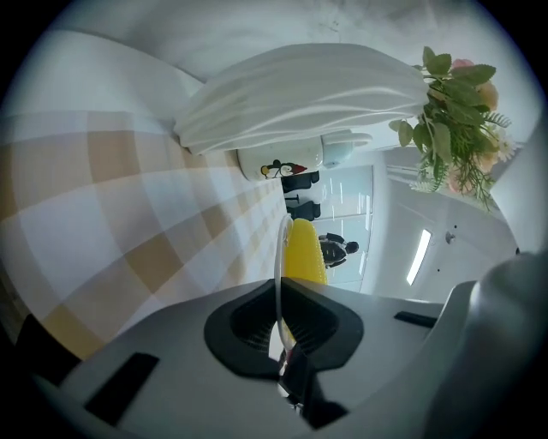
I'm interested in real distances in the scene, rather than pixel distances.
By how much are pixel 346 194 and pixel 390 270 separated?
209.6 cm

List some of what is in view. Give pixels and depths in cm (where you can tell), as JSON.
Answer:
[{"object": "plate", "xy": [279, 256]}, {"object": "corn", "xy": [304, 253]}, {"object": "white mug", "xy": [296, 160], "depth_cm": 17.7}]

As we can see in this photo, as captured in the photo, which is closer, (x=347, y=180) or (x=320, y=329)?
(x=320, y=329)

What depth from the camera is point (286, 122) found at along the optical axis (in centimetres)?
7.3

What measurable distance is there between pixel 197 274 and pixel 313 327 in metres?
0.098

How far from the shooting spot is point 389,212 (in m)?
2.179

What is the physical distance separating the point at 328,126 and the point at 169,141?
4.68 inches

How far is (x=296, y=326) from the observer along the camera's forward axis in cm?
8.2

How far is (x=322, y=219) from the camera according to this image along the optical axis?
2.439 metres

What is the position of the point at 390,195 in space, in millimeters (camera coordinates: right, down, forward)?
(2310, -403, 2054)

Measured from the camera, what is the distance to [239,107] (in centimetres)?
6.5

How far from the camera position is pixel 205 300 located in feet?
0.224

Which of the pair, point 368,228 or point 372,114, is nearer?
point 372,114

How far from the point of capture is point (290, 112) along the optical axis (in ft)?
0.216

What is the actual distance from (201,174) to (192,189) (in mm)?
21

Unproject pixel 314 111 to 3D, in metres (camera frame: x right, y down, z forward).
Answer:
(0.025, -0.065, 0.066)

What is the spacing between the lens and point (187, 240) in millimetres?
91

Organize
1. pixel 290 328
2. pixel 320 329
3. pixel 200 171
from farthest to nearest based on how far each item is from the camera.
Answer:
pixel 200 171 → pixel 290 328 → pixel 320 329
